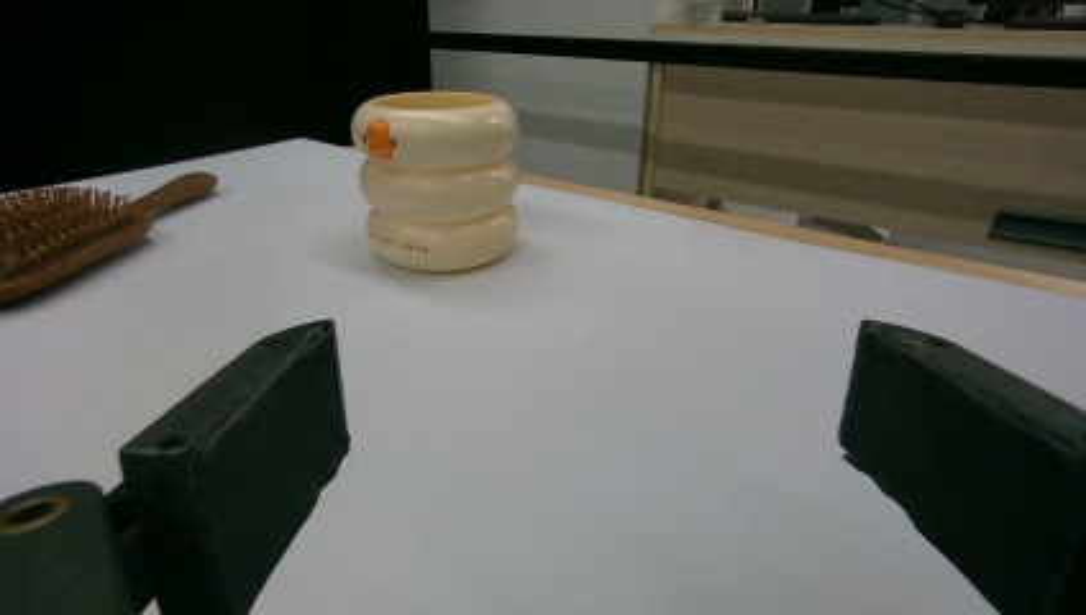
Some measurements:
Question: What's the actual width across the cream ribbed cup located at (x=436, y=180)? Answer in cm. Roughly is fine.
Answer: Maybe 10 cm.

